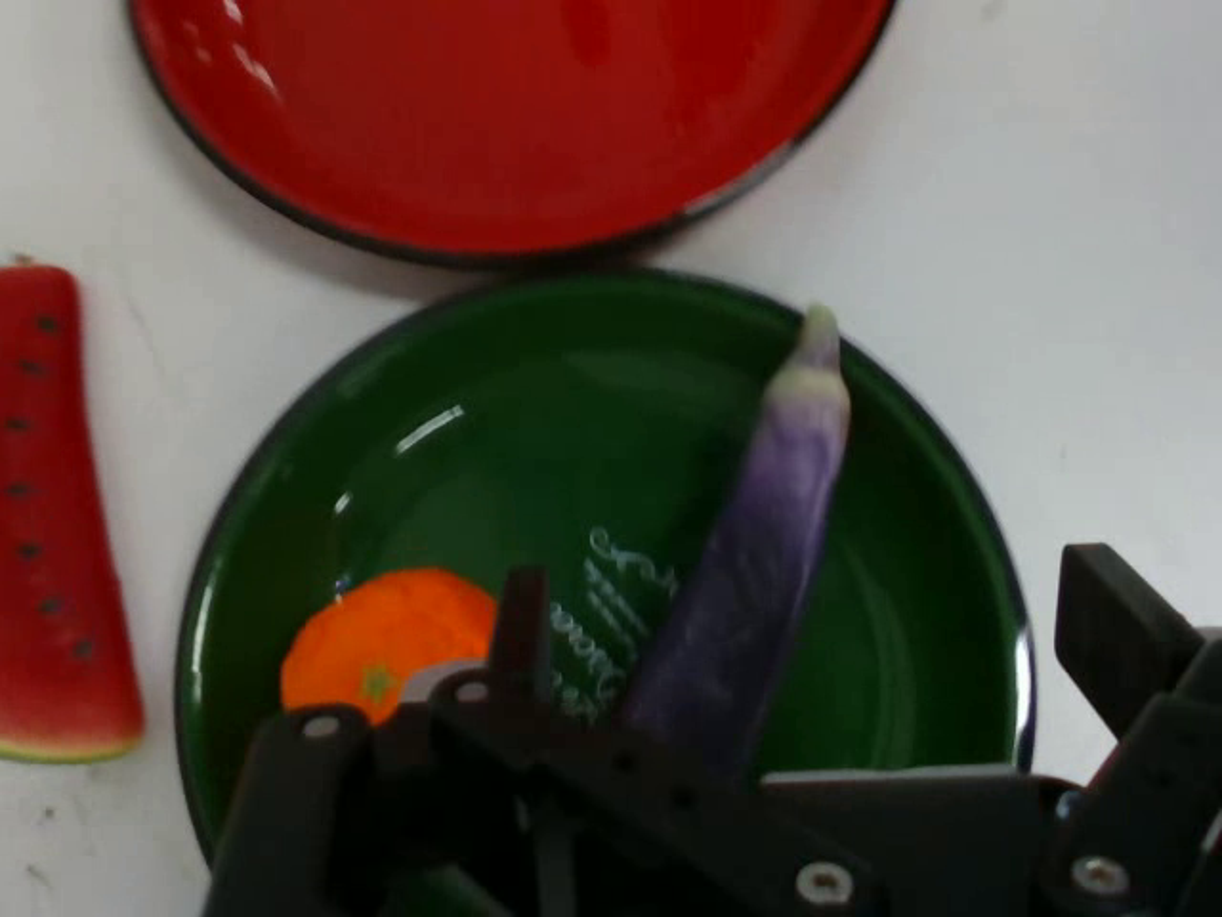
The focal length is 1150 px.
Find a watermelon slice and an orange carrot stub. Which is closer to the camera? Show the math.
Watermelon slice: pixel (60, 554), depth ~ 32.2 cm
Orange carrot stub: pixel (382, 642), depth ~ 28.4 cm
Compare the depths: 28.4 < 32.2
Answer: orange carrot stub
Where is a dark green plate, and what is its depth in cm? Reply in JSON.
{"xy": [478, 430], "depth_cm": 33.9}
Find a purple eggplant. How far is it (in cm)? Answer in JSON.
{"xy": [755, 543], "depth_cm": 29.5}
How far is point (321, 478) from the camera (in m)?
0.328
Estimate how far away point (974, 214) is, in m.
0.351
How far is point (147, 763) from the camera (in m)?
0.325
